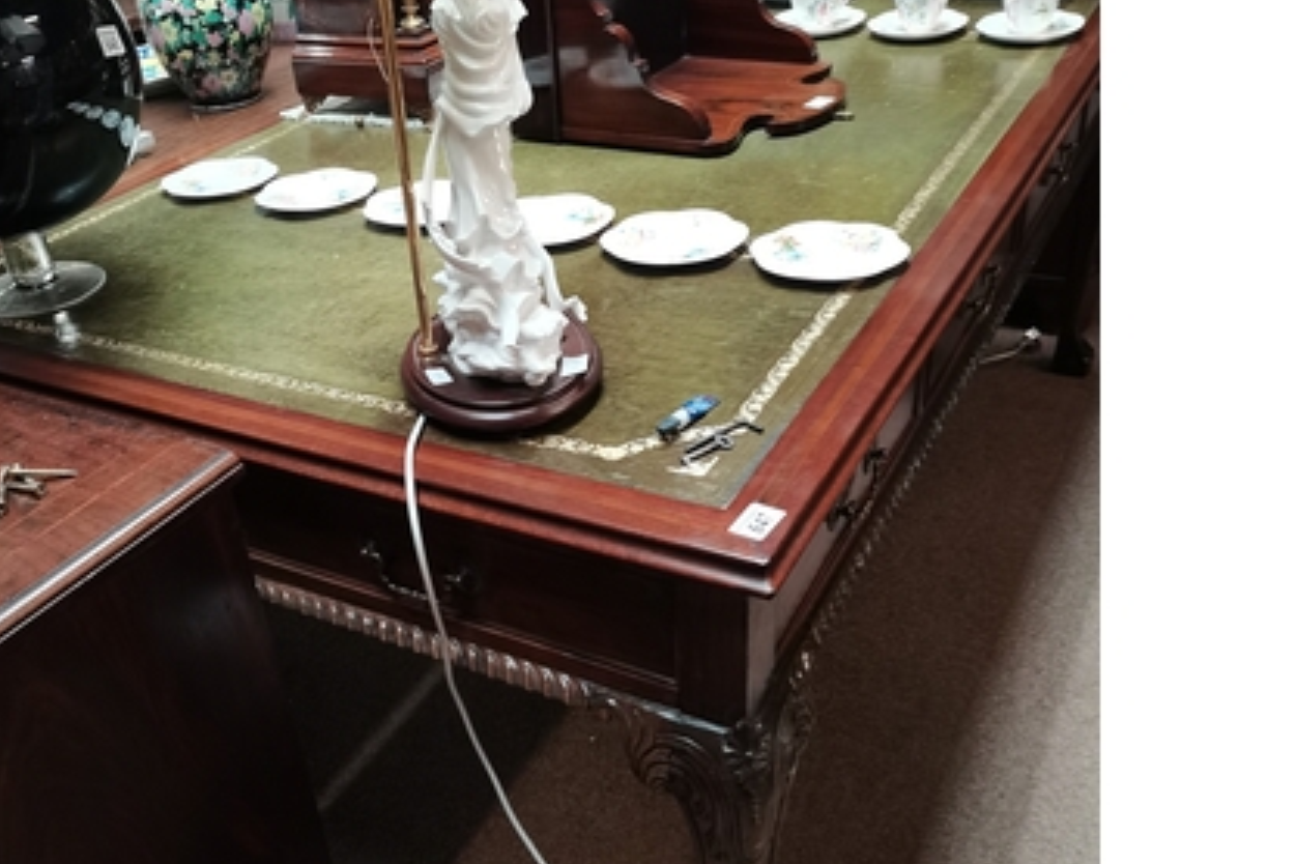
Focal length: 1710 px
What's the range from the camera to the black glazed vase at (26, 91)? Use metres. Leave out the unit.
1.56

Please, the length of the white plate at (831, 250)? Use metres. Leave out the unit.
0.14

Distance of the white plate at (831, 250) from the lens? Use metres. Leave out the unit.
1.58

